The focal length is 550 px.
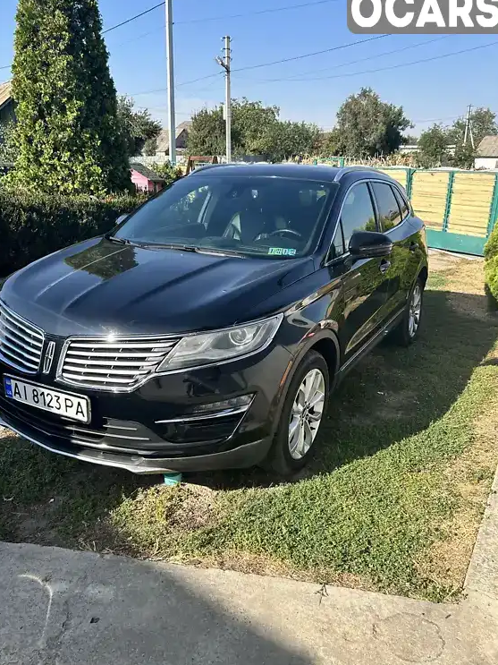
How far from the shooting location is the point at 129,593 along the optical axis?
2.31m

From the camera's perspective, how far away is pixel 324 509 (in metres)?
2.87

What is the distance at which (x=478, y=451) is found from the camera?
140 inches

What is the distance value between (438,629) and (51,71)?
10356mm

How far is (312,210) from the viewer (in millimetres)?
3685

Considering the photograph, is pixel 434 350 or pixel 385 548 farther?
pixel 434 350

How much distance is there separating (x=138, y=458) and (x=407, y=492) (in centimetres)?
150

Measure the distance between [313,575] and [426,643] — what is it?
53 centimetres

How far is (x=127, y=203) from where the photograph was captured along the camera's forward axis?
9367 mm

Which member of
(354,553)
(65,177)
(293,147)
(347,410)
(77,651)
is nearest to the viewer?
(77,651)

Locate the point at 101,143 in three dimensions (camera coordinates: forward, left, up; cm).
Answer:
(1024, 274, 351)

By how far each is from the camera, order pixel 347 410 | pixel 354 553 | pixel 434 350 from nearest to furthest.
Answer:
1. pixel 354 553
2. pixel 347 410
3. pixel 434 350

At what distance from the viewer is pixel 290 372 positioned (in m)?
2.83

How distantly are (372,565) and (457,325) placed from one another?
4685 millimetres

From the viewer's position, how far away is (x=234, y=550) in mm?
2587

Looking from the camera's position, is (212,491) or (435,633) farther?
(212,491)

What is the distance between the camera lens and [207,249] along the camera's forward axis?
3.51 meters

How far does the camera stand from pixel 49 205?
8178 millimetres

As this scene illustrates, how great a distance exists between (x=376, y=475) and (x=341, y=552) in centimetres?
74

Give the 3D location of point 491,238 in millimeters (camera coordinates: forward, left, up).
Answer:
(7742, -3405, 1320)

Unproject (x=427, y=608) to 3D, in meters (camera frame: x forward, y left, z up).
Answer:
(2.27, -0.74, -1.14)

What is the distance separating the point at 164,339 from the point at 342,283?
1.46m

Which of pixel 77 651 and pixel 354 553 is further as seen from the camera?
pixel 354 553
